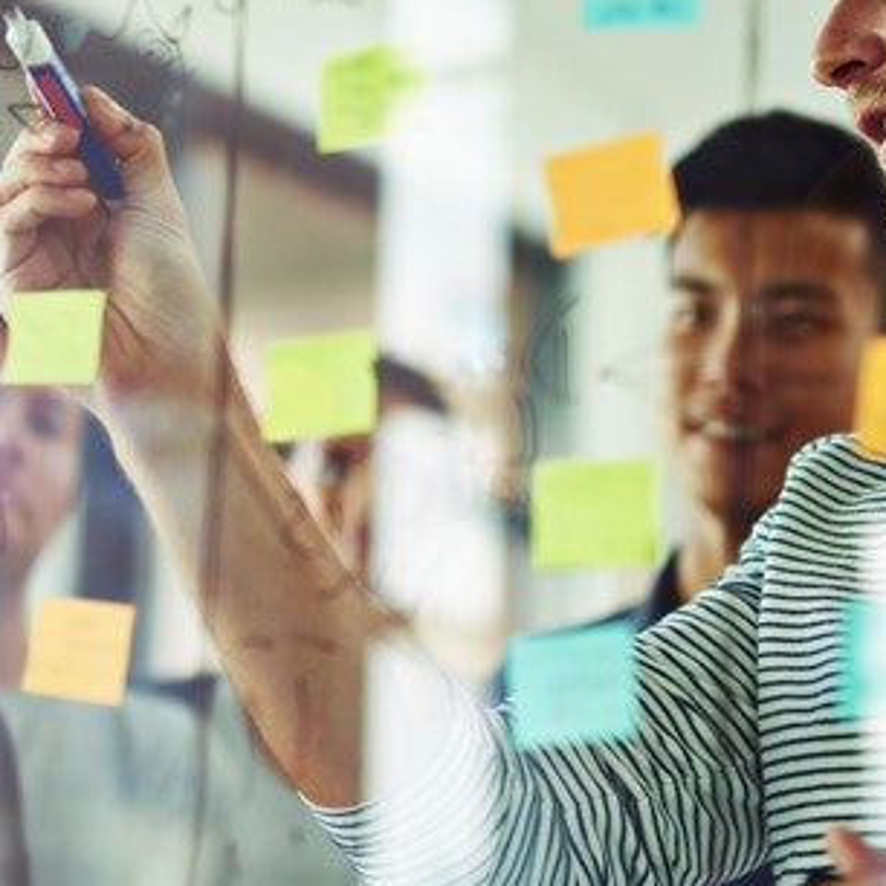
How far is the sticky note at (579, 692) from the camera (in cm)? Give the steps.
Opposite edges: (504, 686), (639, 685)
True span ≈ 7.6 cm
Apparent span = sqrt((639 - 504)^2 + (686 - 685)^2) = 135 px
Focal length ≈ 1920 px
Distance from the camera = focal length * true span / apparent span = 1920 * 7.6 / 135 = 108.1 cm
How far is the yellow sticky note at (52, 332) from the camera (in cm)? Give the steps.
Opposite edges: (1, 308), (106, 308)
True span ≈ 6.9 cm
Apparent span = 106 - 1 = 105 px
Distance from the camera = focal length * true span / apparent span = 1920 * 6.9 / 105 = 126.2 cm
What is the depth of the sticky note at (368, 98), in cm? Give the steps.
Opposite edges: (368, 45), (367, 147)
True span ≈ 6.7 cm
Apparent span = sqrt((368 - 367)^2 + (147 - 45)^2) = 102 px
Distance from the camera = focal length * true span / apparent span = 1920 * 6.7 / 102 = 126.1 cm
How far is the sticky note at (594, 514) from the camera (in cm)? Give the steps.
Opposite edges: (530, 513), (659, 513)
True span ≈ 7.7 cm
Apparent span = 659 - 530 = 129 px
Distance from the camera = focal length * true span / apparent span = 1920 * 7.7 / 129 = 114.6 cm
